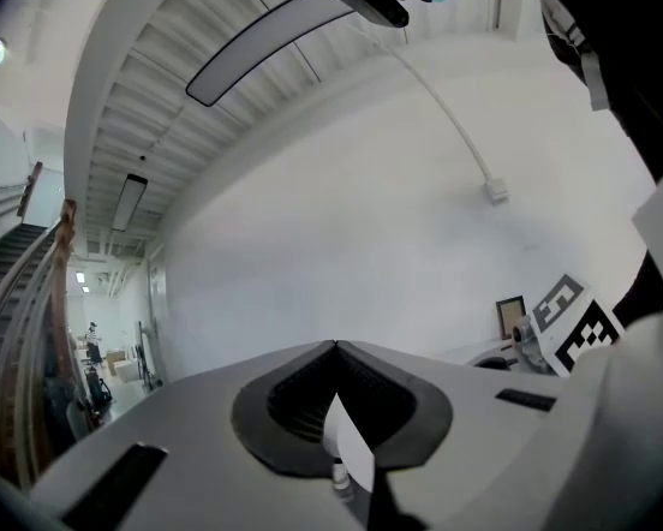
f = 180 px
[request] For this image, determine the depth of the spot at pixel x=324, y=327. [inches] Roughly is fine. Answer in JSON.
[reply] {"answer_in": 35}
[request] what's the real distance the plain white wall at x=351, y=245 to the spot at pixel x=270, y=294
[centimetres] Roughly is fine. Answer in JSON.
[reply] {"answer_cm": 56}
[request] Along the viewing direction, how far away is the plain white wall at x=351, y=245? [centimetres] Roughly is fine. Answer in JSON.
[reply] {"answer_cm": 83}
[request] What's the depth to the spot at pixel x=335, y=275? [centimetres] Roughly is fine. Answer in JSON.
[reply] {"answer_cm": 86}
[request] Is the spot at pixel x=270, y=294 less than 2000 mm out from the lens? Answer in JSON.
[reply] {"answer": true}
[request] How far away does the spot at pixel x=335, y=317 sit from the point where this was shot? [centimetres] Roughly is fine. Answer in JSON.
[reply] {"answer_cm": 86}
